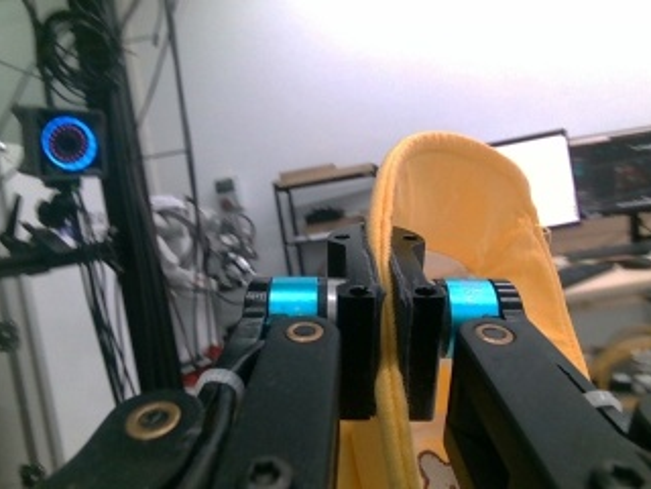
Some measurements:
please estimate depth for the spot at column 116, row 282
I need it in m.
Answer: 1.07 m
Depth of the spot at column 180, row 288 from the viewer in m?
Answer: 2.55 m
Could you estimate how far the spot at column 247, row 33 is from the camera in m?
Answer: 3.13 m
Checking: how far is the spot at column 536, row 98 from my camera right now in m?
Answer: 2.80 m
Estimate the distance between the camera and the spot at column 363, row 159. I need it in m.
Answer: 3.08 m
